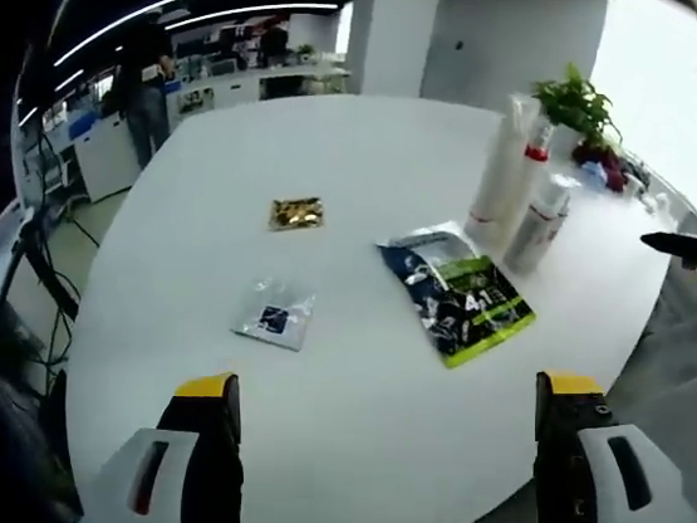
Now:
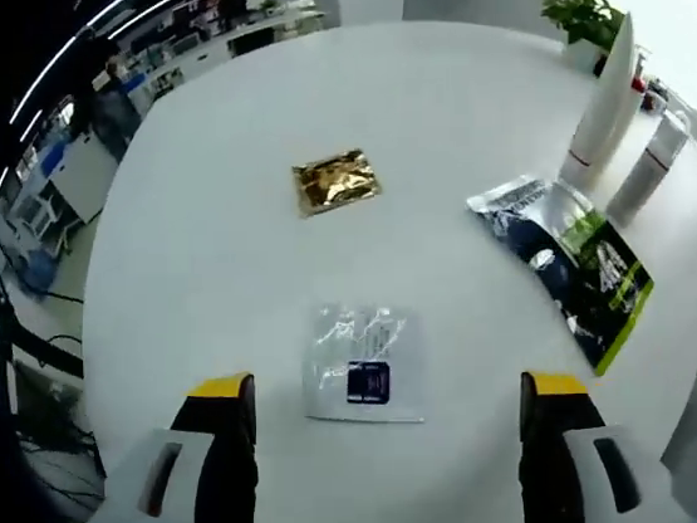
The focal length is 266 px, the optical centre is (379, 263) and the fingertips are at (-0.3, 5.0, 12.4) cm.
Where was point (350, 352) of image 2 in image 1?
[269, 302]
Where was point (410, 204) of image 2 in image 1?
[338, 235]
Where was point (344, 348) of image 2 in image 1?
[267, 300]
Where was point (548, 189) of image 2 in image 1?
[445, 237]
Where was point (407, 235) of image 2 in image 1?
[329, 252]
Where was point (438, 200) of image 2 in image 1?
[358, 236]
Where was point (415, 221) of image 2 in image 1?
[337, 246]
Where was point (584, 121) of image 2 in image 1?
[480, 185]
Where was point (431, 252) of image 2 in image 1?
[340, 264]
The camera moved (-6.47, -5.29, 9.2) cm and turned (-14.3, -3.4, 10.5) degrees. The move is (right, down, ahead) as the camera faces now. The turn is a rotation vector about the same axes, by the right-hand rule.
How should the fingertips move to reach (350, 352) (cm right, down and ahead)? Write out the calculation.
Same point in image 1: (269, 302)
Lens distortion: small
Without the rotation = (269, 302) rotated by (14.3, 3.4, -10.5) degrees = (291, 253)
Disparity in y = 253 - 352 = -99 px
Pixels from centre = 253 - 263 = -10 px
Depth = (focal length · move down - pixels from centre · move ahead) / disparity = (266 · (-5.29) - (-10) · 9.2) / (-99) = (-1407.14 - (-92)) / (-99) = -1315.14 / (-99) = 13.3 cm
Right of the camera ≈ -1.5 cm
Down from the camera ≈ 4.7 cm
Offset = (right, down, depth) - fingertips = (-1.5, 4.7, 13.3) - (-0.3, 5.0, 12.4) = (-1.2, -0.3, 0.9) cm
Between the fingers? maybe
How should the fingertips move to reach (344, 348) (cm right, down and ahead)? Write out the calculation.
Same point in image 1: (267, 300)
Lens distortion: small
Without the rotation = (267, 300) rotated by (14.3, 3.4, -10.5) degrees = (289, 251)
Disparity in y = 251 - 348 = -97 px
Pixels from centre = 251 - 263 = -12 px
Depth = (focal length · move down - pixels from centre · move ahead) / disparity = (266 · (-5.29) - (-12) · 9.2) / (-97) = (-1407.14 - (-110.4)) / (-97) = -1296.74 / (-97) = 13.4 cm
Right of the camera ≈ -1.8 cm
Down from the camera ≈ 4.5 cm
Offset = (right, down, depth) - fingertips = (-1.8, 4.5, 13.4) - (-0.3, 5.0, 12.4) = (-1.5, -0.5, 1.0) cm
Between the fingers? maybe
